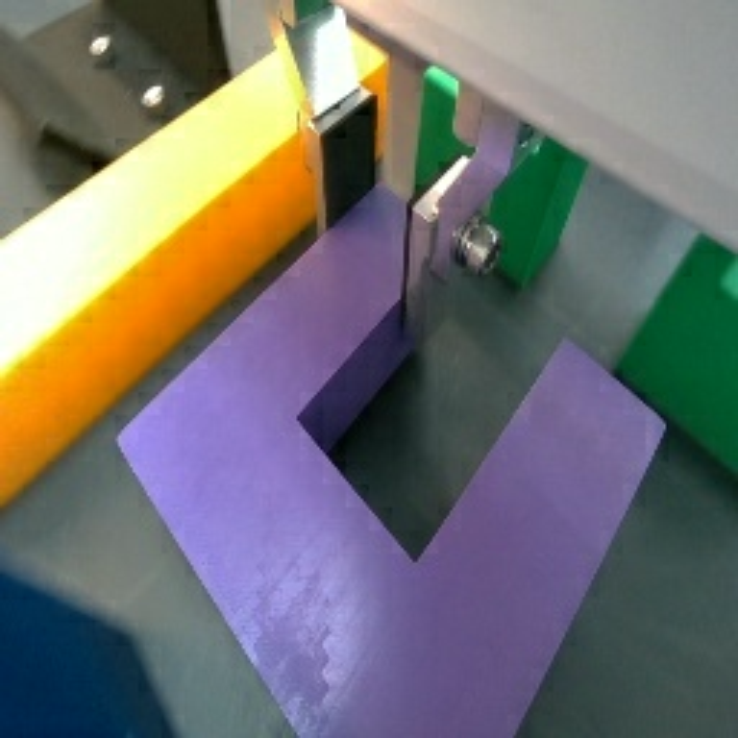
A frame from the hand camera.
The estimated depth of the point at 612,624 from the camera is 13.3cm.
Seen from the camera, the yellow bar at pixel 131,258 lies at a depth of 14.1cm.
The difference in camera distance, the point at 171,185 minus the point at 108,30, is -9.6cm.
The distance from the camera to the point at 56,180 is 21.0cm.
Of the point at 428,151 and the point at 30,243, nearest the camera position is the point at 30,243.
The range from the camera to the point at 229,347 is 14.1cm.
